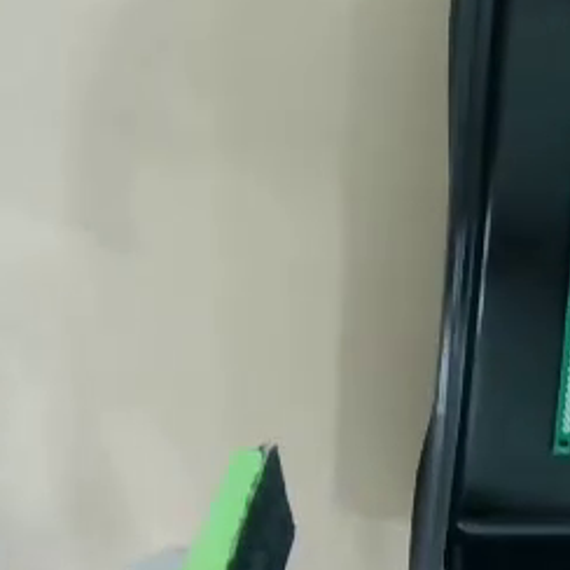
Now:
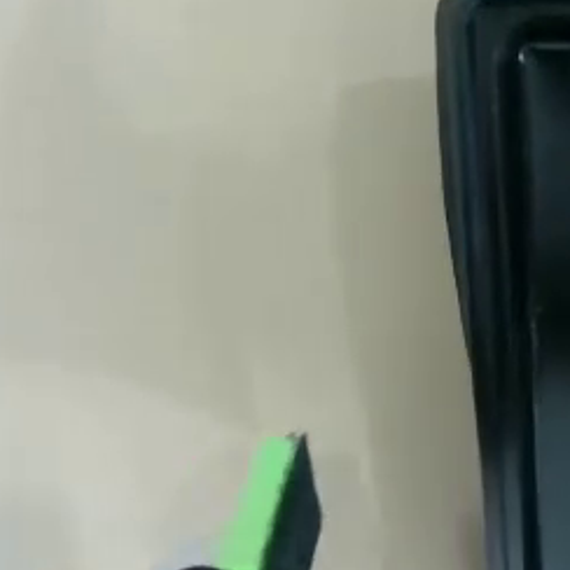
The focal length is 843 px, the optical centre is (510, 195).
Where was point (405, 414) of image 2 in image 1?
[373, 231]
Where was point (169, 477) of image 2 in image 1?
[155, 273]
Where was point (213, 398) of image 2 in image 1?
[212, 200]
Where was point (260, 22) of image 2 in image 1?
out of view
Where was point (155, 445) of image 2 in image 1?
[150, 240]
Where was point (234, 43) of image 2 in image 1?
out of view
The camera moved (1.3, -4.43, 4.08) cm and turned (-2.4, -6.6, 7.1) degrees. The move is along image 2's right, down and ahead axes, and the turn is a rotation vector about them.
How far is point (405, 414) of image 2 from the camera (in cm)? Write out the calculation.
Same point in image 1: (373, 231)
Lens distortion: too large to triangulate
Depth ≈ 17.6 cm
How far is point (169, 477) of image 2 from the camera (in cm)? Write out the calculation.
Same point in image 1: (155, 273)
Lens distortion: too large to triangulate
Depth ≈ 17.8 cm
